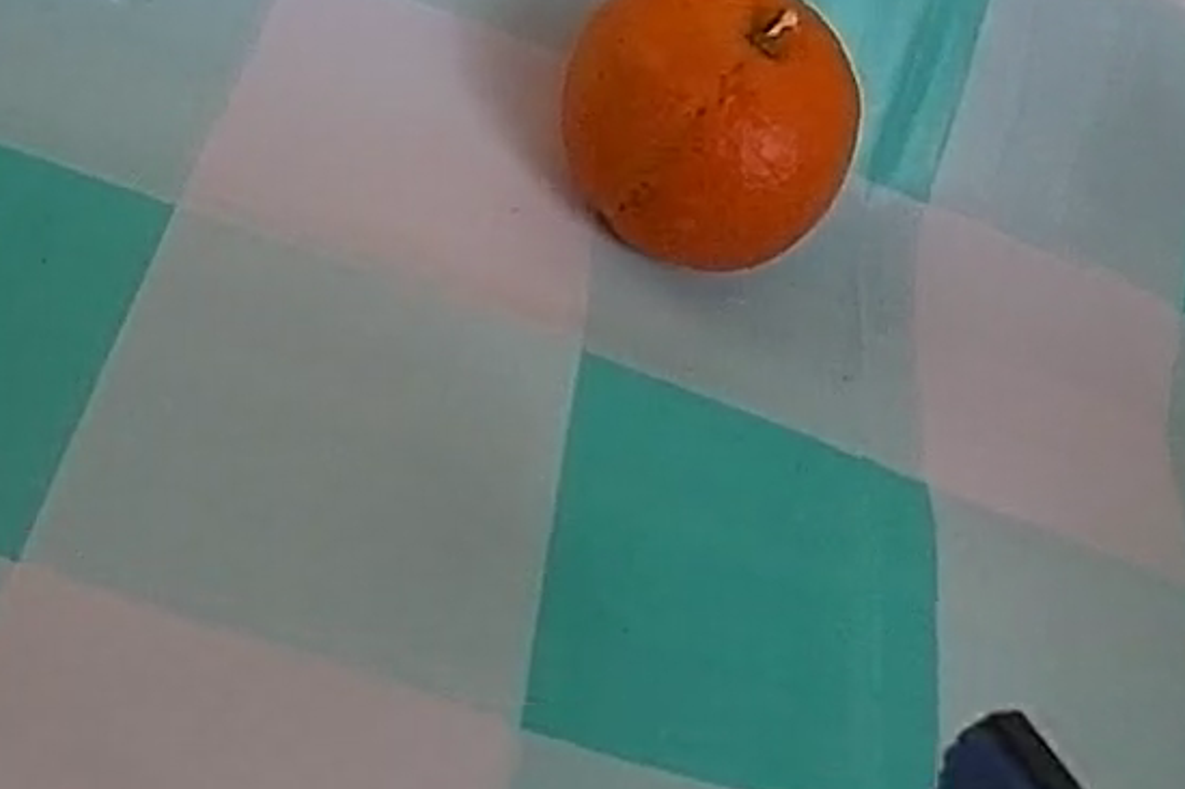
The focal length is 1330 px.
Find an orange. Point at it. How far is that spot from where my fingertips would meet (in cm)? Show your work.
Where the fingertips would meet: pixel (395, 711), depth ≈ 13.1 cm
Orange: pixel (707, 98), depth ≈ 17.4 cm
Forward = object depth - fingertip depth = 17.4 - 13.1 = 4.3 cm
Right of the fingertips ≈ 4.2 cm
Down from the fingertips ≈ -7.1 cm
Total distance = √(forward² + right² + down²) = √(4.3² + 4.2² + (-7.1)²) = 9.3 cm
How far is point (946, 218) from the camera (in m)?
0.215
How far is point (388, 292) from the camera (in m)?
0.177
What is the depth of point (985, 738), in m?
0.101
